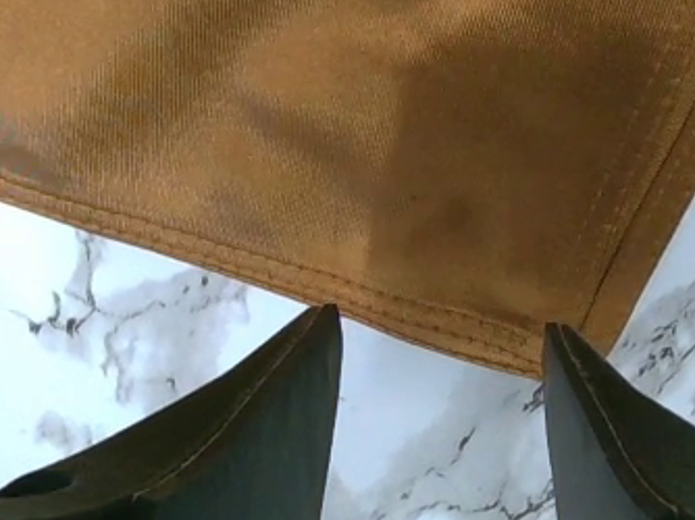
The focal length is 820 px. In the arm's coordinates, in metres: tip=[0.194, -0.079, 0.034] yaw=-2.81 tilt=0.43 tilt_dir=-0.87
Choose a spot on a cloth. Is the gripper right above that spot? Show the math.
Cloth: pixel (388, 21)
Spot straight below the gripper: (457, 278)
Offset right in the image: about -0.011 m
Offset up in the image: about 0.053 m
Image right, in the arm's axes = (cos(yaw), sin(yaw)) = (cos(-2.81), sin(-2.81)) = (-0.946, -0.326)
Image up, in the arm's axes = (-sin(yaw), cos(yaw)) = (0.326, -0.946)
Move = offset right * image right + offset up * image up = -0.011 * (-0.946, -0.326) + 0.053 * (0.326, -0.946) = (0.028, -0.047) m
New position = tip + move = (0.194, -0.079) + (0.028, -0.047) = (0.222, -0.126) m
Length of the move = sqrt(0.028^2 + (-0.047)^2) = 0.055 m
Lined up (within 0.02 m)? 0.055 >= 0.02, so no
